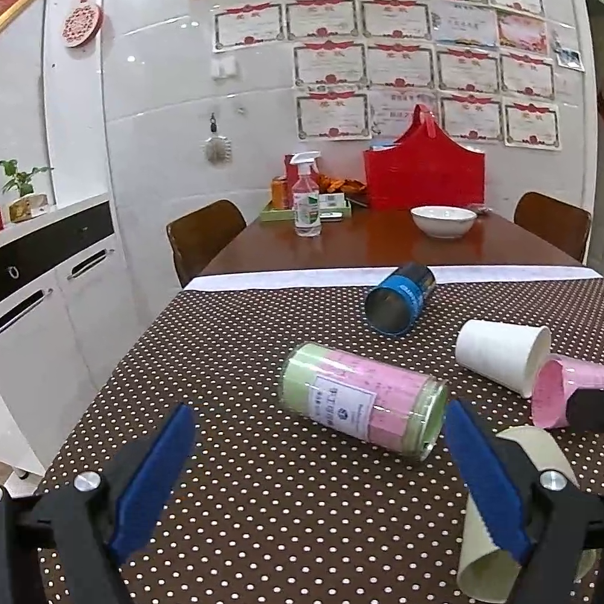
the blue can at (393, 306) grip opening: 6.3 cm
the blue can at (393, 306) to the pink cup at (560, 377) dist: 22.5 cm
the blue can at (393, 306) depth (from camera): 45.3 cm
